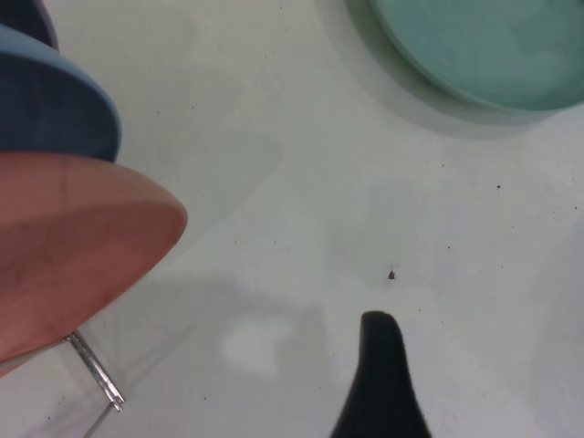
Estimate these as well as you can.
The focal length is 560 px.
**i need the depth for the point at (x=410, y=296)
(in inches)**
12.5 in from the camera.

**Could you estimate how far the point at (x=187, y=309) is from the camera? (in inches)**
The camera is 11.0 in from the point at (x=187, y=309).

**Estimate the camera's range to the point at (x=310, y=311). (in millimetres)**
Looks like 298 mm.

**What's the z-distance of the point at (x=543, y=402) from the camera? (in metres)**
Approximately 0.329 m.

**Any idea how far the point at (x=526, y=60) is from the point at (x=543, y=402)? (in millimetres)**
About 213 mm, straight-line.

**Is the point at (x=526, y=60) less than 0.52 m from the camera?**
Yes

